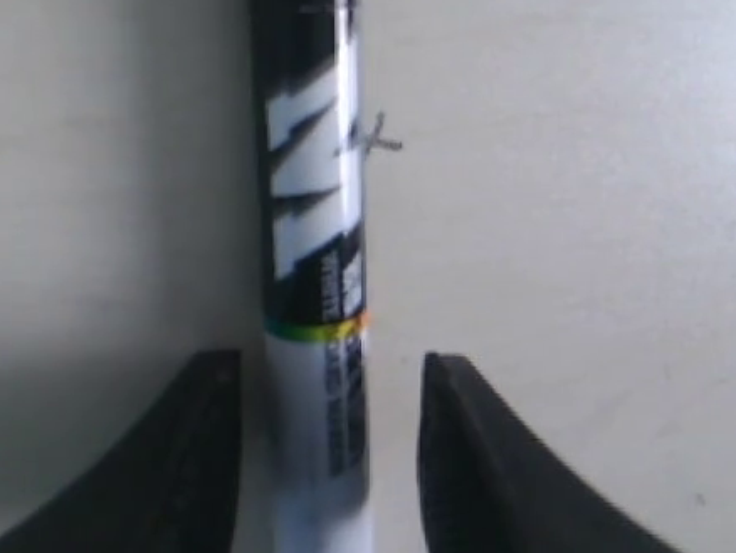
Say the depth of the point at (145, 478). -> From where the picture was taken, the point at (145, 478) is about 8.4 cm away.
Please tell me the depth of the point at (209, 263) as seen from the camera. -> Along the camera's viewing axis, the point at (209, 263) is 11.8 cm out.
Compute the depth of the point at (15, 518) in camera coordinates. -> Along the camera's viewing axis, the point at (15, 518) is 12.0 cm out.
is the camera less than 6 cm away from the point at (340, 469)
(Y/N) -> N
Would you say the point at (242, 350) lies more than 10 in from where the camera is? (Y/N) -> N
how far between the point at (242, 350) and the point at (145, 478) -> The actual distance between the point at (242, 350) and the point at (145, 478) is close to 4.2 cm.
